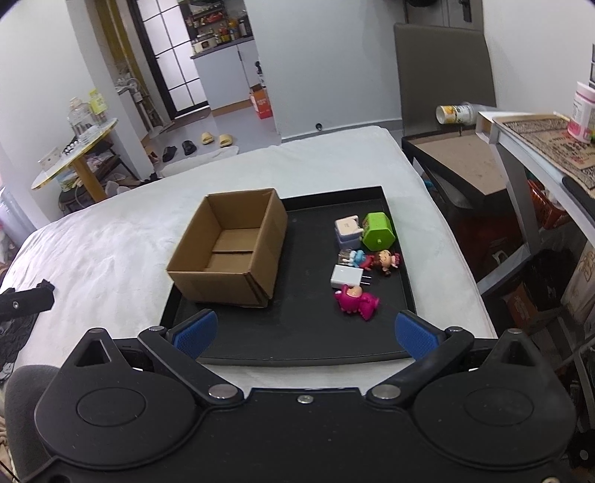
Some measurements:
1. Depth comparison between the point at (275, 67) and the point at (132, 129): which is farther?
The point at (132, 129)
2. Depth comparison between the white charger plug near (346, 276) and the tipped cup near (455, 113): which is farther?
The tipped cup
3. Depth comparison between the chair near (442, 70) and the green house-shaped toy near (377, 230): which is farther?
The chair
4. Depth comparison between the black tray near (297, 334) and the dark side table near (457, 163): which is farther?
The dark side table
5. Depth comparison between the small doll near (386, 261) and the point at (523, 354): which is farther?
The small doll near (386, 261)
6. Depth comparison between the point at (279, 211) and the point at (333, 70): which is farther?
The point at (333, 70)
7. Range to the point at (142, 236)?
26.1 in
